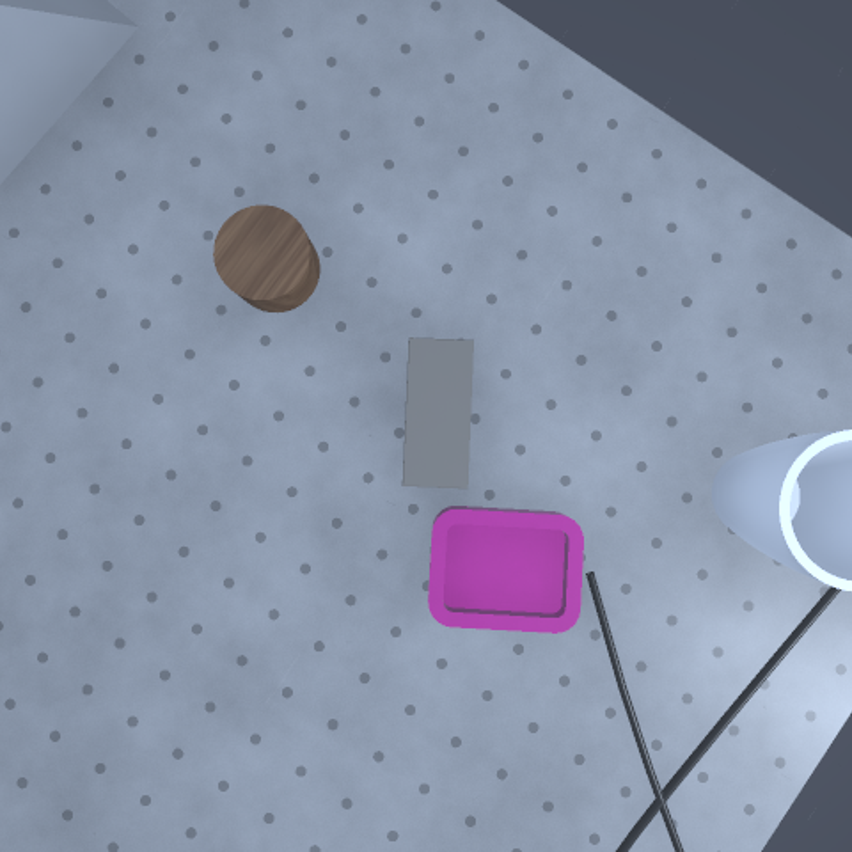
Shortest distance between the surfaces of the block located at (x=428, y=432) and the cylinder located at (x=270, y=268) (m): 0.061 metres
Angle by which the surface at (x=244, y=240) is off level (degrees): 0 degrees
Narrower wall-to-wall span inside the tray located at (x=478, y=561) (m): 0.045 metres
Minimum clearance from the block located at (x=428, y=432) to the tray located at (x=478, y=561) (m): 0.011 metres
